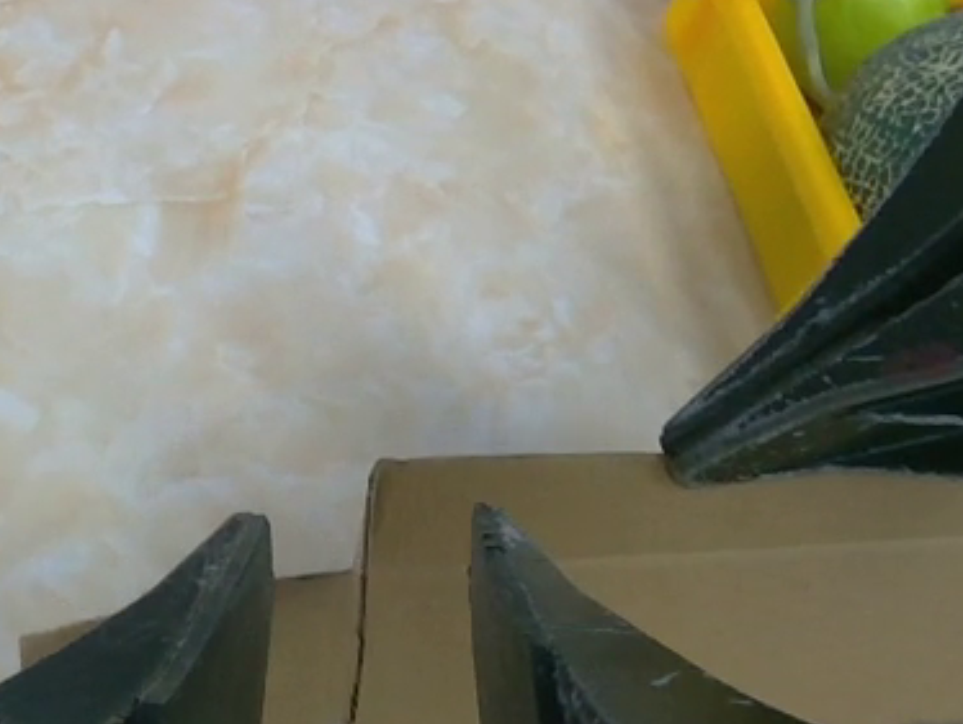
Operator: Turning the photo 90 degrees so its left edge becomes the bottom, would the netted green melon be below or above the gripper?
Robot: above
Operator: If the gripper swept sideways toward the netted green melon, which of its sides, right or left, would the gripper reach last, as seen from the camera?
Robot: right
